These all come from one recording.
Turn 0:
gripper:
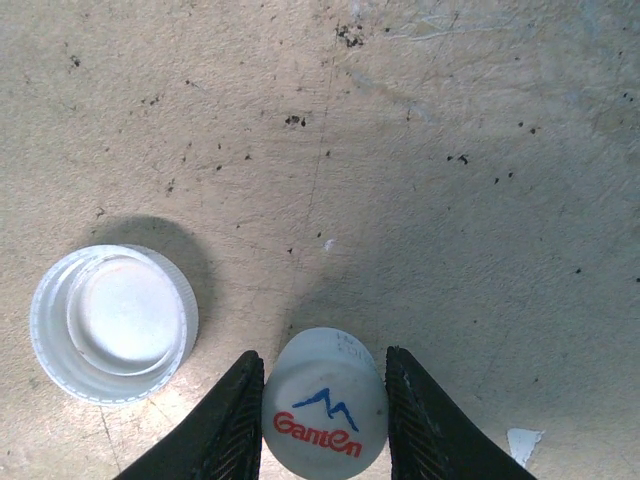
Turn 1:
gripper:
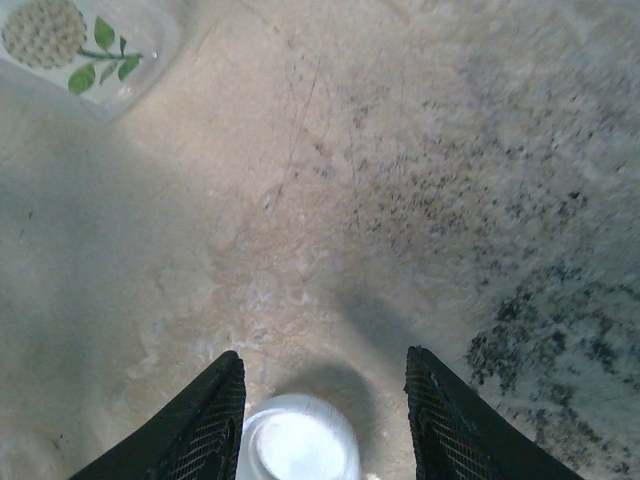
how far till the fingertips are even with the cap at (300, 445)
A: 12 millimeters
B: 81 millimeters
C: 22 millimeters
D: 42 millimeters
A
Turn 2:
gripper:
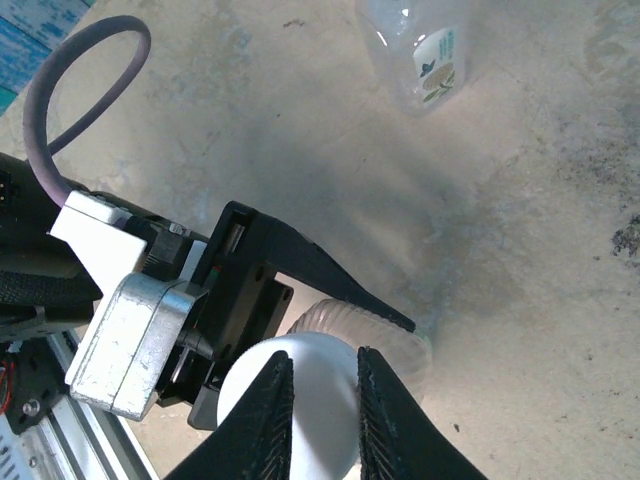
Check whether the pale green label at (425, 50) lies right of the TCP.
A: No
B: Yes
B
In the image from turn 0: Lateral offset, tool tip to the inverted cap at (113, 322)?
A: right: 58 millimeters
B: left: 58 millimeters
B
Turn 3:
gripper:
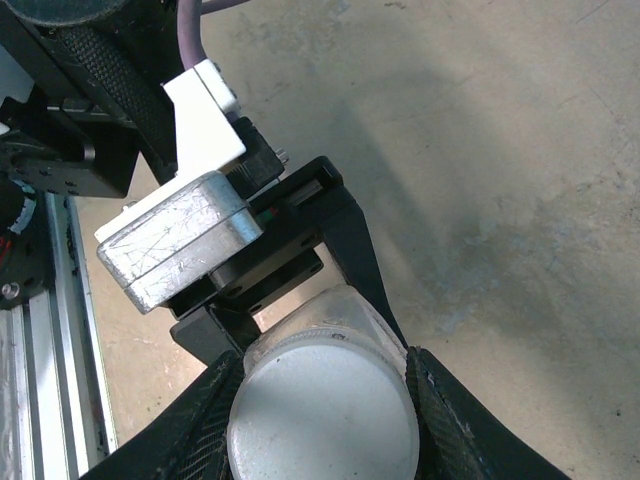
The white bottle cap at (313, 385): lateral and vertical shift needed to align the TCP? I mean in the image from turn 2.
left: 3 millimeters and down: 5 millimeters
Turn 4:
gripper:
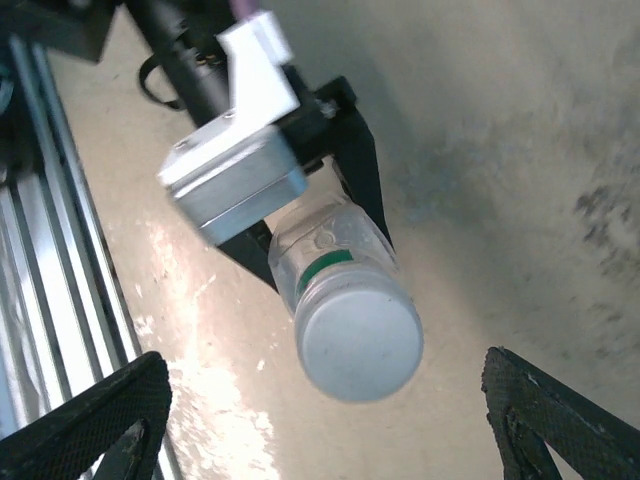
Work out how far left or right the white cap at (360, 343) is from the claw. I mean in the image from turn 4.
right: 10 millimeters
